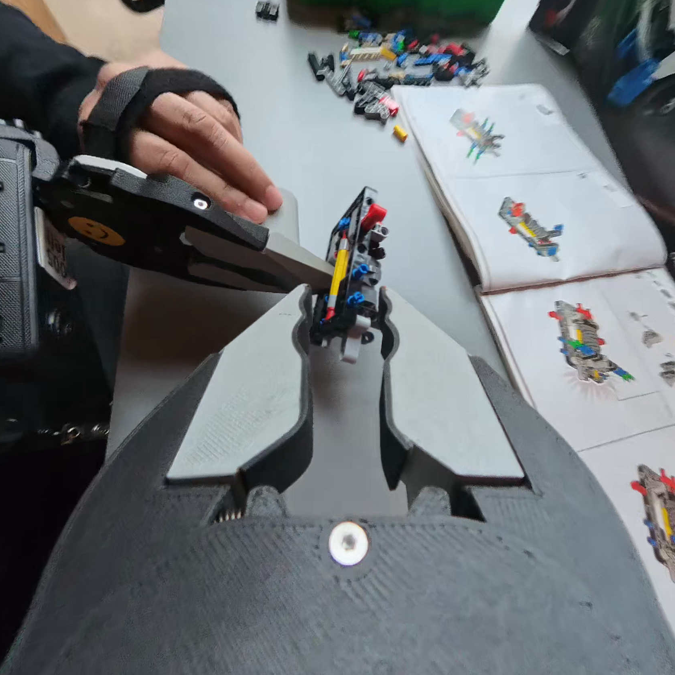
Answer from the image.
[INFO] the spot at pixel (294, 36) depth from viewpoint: 36.5cm
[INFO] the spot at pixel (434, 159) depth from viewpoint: 31.1cm
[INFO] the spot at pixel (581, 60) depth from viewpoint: 38.6cm
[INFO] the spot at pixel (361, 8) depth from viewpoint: 39.2cm
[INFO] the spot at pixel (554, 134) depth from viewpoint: 34.7cm
